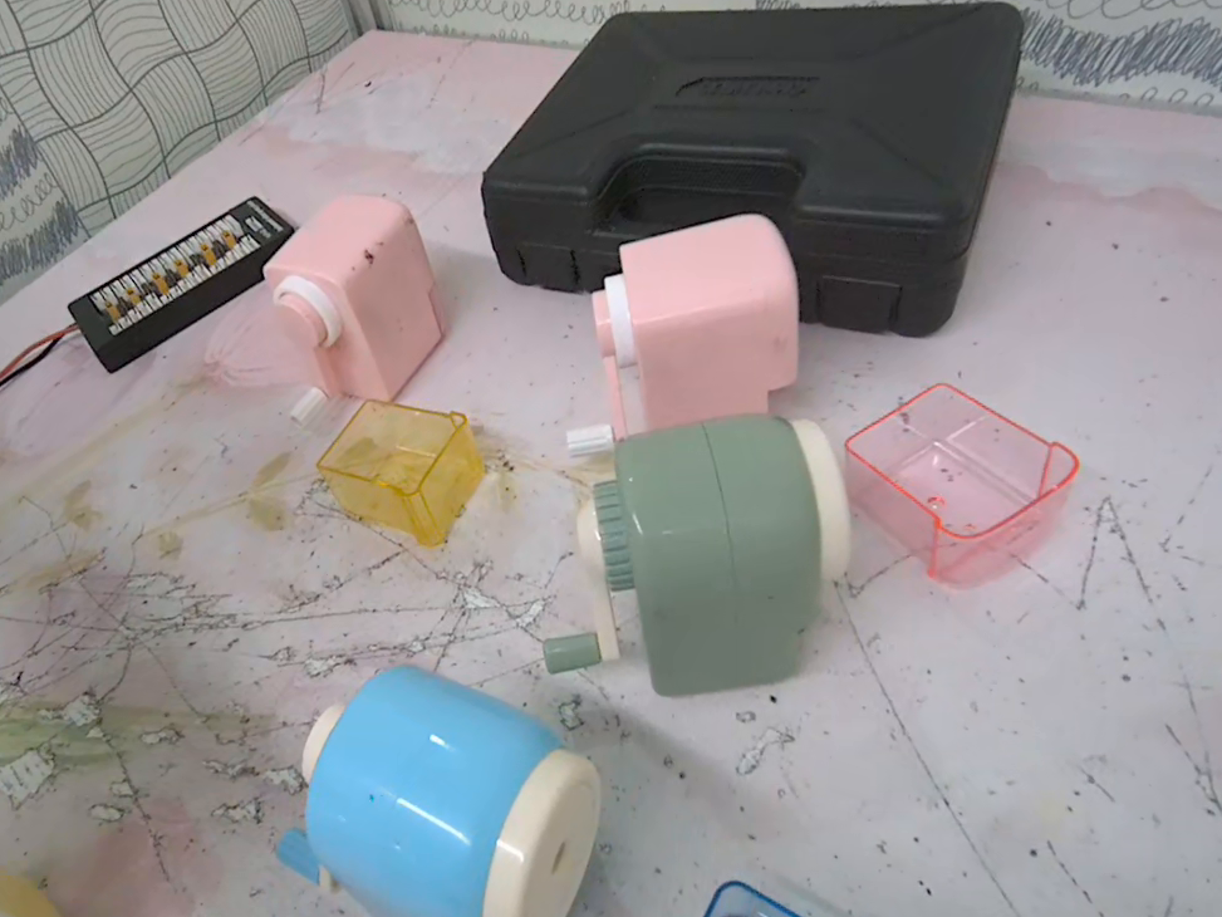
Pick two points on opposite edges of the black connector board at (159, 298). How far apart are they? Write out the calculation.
Real size ≈ 14.3 cm
Edges: (87, 341), (288, 222)
Size in the image = √((288 − 87)² + (341 − 222)²) = 234 px
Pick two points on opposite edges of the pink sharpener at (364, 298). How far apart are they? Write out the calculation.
Real size ≈ 7.7 cm
Edges: (295, 336), (429, 264)
Size in the image = √((429 − 295)² + (336 − 264)²) = 152 px
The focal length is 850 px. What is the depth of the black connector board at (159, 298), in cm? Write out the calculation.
Distance = focal length × real size ÷ size in the image = 850 × 14.3 ÷ 234 = 51.9 cm
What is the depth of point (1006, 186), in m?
0.437
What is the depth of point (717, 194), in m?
0.417
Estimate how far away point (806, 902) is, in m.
0.252
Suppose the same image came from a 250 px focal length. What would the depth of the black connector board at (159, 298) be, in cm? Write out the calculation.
Distance = focal length × real size ÷ size in the image = 250 × 14.3 ÷ 234 = 15.3 cm
